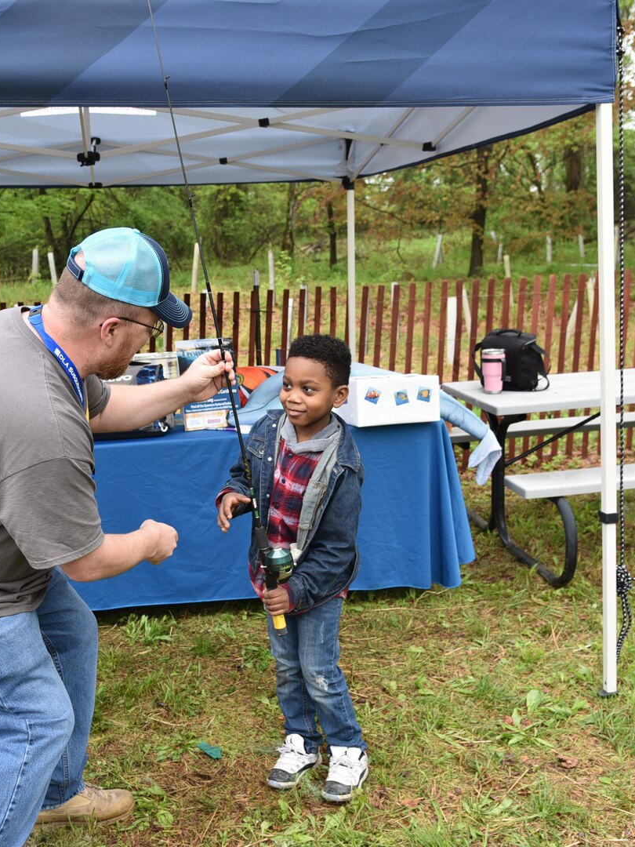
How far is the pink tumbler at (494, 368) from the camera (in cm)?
435.9
